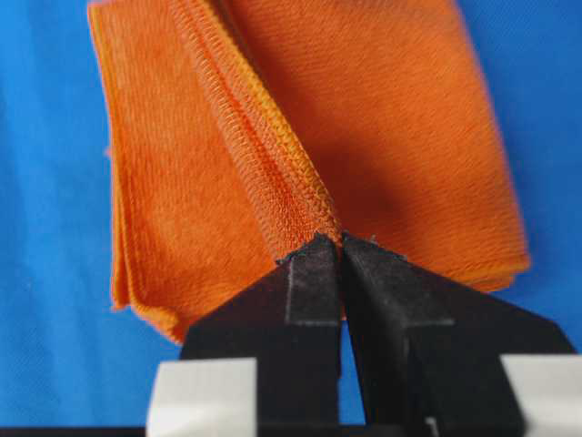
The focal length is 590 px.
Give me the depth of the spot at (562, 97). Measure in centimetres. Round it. 23 centimetres
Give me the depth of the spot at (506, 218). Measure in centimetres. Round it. 21 centimetres
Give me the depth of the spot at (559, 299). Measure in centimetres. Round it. 22 centimetres
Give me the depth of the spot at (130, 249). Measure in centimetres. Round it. 20 centimetres
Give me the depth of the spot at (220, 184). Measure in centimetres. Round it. 21 centimetres
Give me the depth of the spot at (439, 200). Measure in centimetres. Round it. 21 centimetres
